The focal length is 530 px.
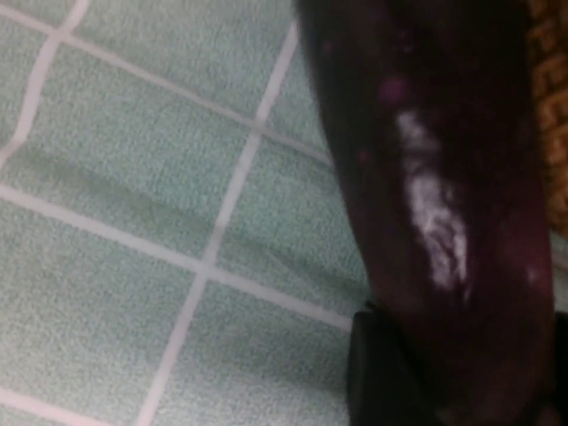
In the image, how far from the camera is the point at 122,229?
0.12m

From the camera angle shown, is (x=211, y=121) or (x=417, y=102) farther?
(x=211, y=121)

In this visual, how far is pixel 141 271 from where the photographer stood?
0.12 m

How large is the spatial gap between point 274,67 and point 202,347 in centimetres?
7.0

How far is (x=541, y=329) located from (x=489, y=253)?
18 millimetres

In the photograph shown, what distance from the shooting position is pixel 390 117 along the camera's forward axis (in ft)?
0.30

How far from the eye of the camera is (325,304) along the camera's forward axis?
12.6 cm

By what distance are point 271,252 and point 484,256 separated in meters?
0.05

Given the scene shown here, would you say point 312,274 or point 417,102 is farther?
point 312,274

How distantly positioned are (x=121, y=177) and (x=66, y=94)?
23 mm

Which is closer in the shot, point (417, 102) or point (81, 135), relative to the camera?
point (417, 102)

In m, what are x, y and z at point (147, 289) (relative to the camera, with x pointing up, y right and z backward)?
(-0.017, -0.030, -0.117)

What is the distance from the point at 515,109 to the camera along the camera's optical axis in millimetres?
94

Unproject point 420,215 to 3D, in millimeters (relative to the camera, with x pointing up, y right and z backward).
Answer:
(0, 24, -94)

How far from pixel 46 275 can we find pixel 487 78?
3.73 inches

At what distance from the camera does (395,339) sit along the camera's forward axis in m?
0.10

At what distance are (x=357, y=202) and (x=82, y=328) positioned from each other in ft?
0.21

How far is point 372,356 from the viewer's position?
102mm

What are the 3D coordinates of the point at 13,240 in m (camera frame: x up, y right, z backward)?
(-0.006, -0.058, -0.112)

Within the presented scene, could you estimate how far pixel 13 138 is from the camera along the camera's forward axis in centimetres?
11.6

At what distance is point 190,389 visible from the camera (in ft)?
0.38
